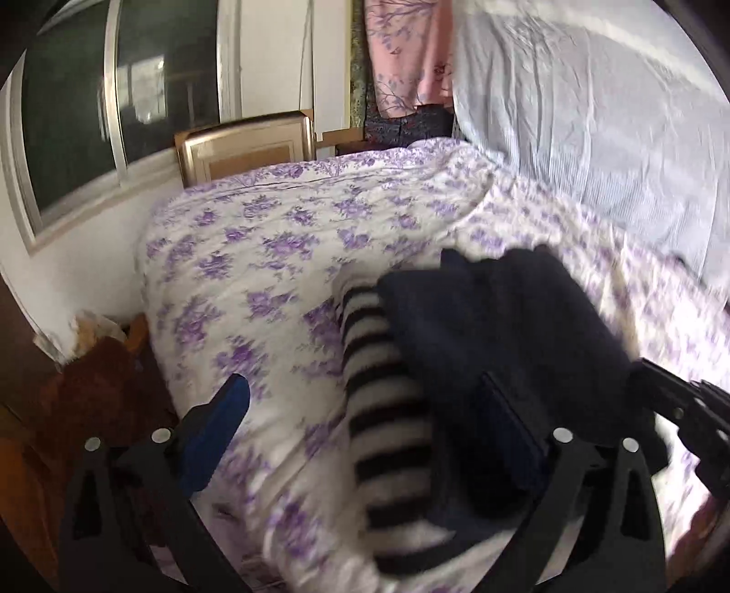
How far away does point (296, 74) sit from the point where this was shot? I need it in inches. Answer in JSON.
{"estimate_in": 41.0}
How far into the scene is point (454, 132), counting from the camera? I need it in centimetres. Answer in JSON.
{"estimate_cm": 89.9}
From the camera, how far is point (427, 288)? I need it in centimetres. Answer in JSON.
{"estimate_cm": 17.1}
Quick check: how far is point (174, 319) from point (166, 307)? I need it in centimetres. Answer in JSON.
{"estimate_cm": 3.6}
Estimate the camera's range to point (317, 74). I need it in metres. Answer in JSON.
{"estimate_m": 1.075}
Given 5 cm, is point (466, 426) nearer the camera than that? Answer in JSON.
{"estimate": false}
